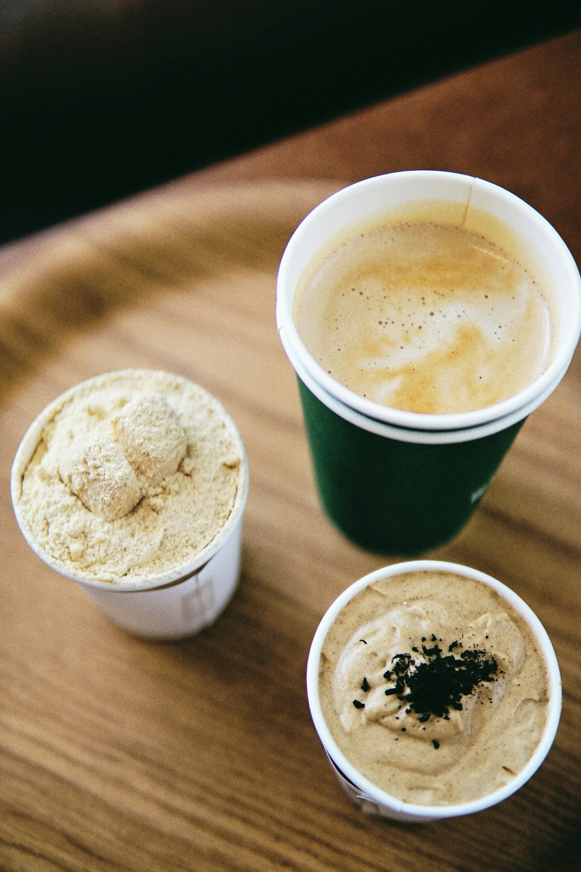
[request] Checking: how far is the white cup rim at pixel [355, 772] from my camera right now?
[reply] The camera's distance to the white cup rim at pixel [355, 772] comes out to 11 in.
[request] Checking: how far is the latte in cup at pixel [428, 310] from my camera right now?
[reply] The camera's distance to the latte in cup at pixel [428, 310] comes out to 13 in.
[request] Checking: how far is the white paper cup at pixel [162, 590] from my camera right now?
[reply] The camera's distance to the white paper cup at pixel [162, 590] comes out to 13 in.
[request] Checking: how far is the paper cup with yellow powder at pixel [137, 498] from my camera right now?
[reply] The camera's distance to the paper cup with yellow powder at pixel [137, 498] comes out to 13 in.
